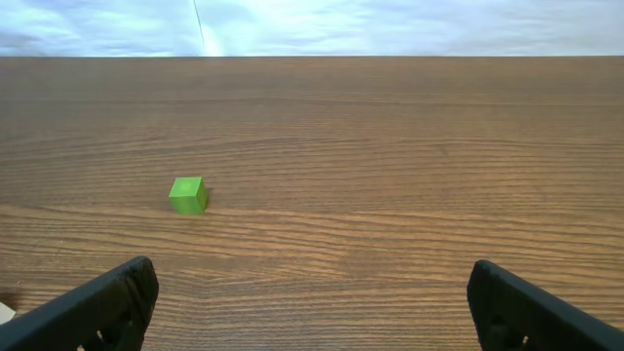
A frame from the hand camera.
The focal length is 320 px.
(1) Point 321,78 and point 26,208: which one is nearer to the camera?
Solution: point 26,208
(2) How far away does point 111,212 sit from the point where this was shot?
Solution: 32.3 cm
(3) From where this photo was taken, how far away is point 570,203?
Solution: 32.2 cm
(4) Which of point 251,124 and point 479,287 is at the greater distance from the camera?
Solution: point 251,124
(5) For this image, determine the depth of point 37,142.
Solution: 41.4 cm
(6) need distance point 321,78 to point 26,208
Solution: 42.2 cm
